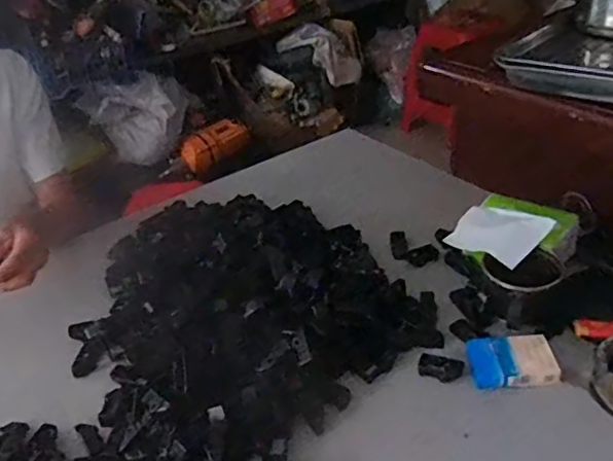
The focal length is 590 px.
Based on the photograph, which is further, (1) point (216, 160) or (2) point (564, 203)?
(1) point (216, 160)

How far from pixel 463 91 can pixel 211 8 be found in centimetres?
139.4

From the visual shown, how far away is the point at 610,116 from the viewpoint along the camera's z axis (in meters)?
0.709

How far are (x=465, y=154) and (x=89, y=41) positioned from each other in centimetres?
125.1

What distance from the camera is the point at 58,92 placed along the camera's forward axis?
5.581ft

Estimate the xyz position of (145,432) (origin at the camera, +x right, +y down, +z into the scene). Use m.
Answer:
(-0.165, 0.207, 0.600)

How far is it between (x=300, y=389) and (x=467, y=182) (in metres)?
0.522

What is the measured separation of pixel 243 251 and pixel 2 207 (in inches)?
19.10

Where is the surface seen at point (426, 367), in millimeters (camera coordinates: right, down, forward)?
(136, 156, 666)

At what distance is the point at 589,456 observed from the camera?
1.874 feet

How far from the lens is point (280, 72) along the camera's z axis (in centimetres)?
218.1

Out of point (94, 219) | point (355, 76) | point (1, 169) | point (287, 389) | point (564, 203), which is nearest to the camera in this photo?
point (287, 389)

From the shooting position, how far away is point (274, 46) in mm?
2166

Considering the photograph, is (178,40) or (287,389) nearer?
(287,389)

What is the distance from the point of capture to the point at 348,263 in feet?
2.397

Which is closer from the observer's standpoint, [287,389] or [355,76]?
[287,389]

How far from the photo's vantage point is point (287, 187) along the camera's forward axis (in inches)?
44.24

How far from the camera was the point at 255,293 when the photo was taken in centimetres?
69.2

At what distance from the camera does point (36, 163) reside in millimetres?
998

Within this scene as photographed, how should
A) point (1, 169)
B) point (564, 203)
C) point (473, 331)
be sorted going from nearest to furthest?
1. point (473, 331)
2. point (564, 203)
3. point (1, 169)

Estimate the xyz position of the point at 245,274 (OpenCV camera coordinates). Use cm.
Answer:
(-7.5, 5.3, 71.3)

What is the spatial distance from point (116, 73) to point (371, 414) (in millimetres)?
1480

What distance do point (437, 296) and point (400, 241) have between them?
0.400 ft
